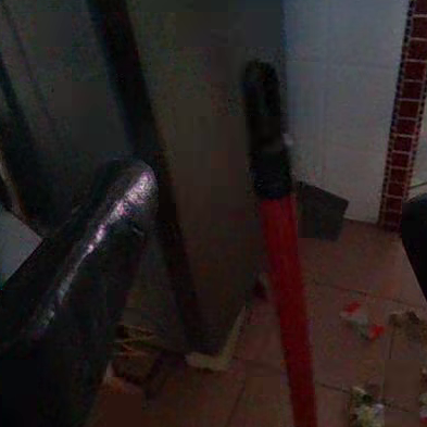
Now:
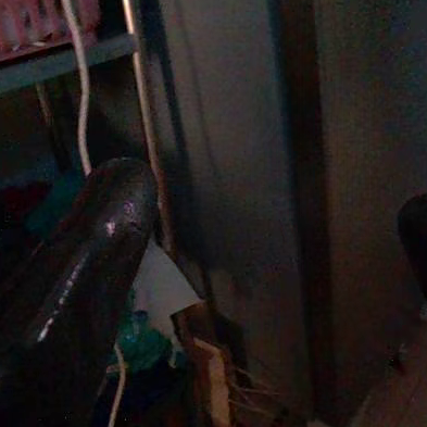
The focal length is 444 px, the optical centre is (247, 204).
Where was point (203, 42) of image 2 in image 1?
out of view
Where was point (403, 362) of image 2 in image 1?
[265, 290]
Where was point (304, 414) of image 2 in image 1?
[182, 350]
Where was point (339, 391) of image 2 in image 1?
[205, 317]
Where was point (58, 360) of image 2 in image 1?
on the gripper
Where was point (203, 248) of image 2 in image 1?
[56, 207]
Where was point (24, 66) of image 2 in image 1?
out of view
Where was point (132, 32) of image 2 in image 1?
out of view
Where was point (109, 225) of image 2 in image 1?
on the gripper
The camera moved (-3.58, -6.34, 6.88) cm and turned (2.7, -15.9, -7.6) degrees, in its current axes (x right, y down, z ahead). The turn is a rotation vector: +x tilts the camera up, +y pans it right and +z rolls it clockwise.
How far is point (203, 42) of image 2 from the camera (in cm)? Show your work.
Same point in image 1: out of view, so can't triangulate
Depth by eye ≈ 55.8 cm
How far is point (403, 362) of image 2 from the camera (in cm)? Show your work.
Same point in image 1: (265, 290)
Lens distortion: small
Without the rotation = (265, 290) rotated by (-2.7, 15.9, 7.6) degrees = (380, 327)
Parallax in y = 327 - 362 = -35 px
Pixels from centre = 327 - 204 = 123 px
Depth = (focal length · move down - pixels from centre · move ahead) / parallax = (444 · (-6.34) - 123 · 6.88) / (-35) = (-2814.96 - 846.24) / (-35) = -3661.2 / (-35) = 104.6 cm
